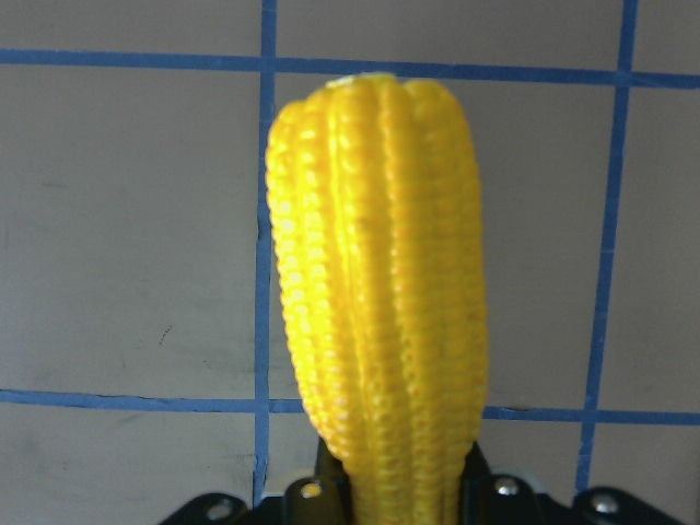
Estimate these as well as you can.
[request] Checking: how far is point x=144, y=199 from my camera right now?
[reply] It's 13.8 in away.
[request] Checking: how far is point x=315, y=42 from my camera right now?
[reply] It's 13.3 in away.
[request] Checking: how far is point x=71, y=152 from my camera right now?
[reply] It's 13.7 in away.
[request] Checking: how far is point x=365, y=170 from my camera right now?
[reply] It's 3.9 in away.
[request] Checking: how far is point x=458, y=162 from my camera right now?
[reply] It's 4.1 in away.
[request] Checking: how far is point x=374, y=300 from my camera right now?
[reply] It's 4.1 in away.
